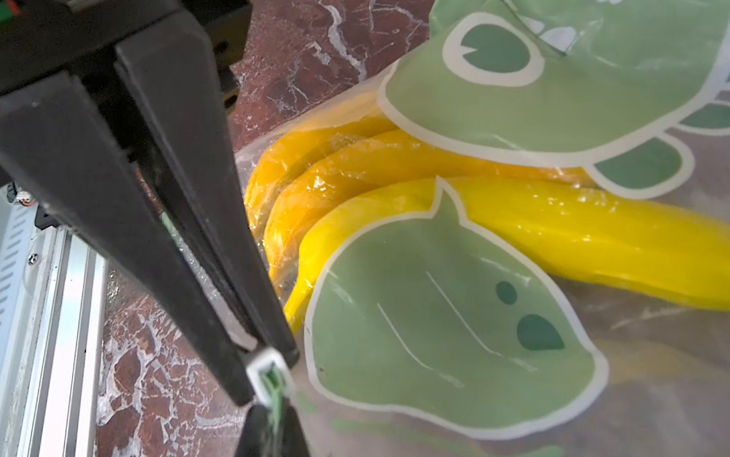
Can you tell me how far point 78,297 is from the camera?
28.5 centimetres

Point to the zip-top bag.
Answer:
(588, 65)

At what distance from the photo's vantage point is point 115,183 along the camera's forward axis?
76mm

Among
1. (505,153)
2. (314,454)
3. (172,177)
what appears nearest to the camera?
(172,177)

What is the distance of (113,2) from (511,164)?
0.15 metres

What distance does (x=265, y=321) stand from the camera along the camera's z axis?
97 millimetres

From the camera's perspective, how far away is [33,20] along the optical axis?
70mm

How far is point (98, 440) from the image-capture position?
233 mm

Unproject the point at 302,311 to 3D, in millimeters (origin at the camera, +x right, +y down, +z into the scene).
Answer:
(-31, 35, 194)

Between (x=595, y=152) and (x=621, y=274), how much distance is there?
0.04 meters

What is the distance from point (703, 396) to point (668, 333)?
0.070 feet

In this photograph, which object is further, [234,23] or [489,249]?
[489,249]

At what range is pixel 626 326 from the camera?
20.7 cm

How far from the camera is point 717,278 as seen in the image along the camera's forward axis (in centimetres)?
17.0

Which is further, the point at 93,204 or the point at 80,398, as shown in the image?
the point at 80,398

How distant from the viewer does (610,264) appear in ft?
0.58

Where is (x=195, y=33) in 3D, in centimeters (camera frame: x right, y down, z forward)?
(-3.8, -4.0, 8.3)

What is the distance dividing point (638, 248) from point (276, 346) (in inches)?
5.26
